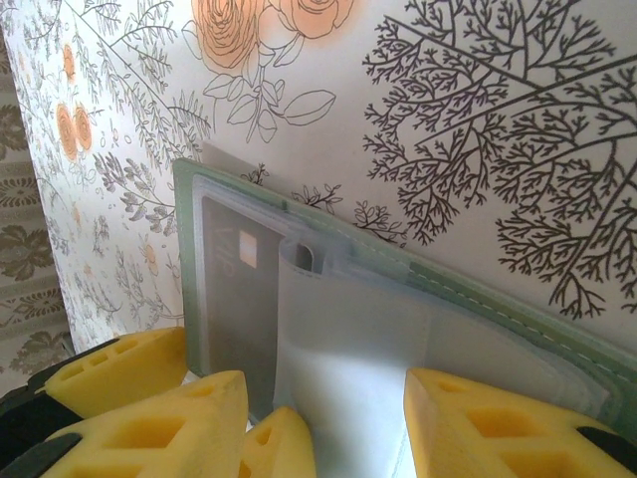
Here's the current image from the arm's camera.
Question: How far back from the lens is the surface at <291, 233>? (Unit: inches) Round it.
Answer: 5 in

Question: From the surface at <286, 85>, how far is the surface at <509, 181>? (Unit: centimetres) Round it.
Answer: 7 cm

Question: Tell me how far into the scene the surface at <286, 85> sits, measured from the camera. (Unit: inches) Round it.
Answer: 4 in

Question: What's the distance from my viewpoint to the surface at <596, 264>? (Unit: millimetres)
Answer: 67 mm

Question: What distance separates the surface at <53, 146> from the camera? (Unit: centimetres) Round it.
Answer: 31 cm

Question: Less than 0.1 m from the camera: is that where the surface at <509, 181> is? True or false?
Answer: true

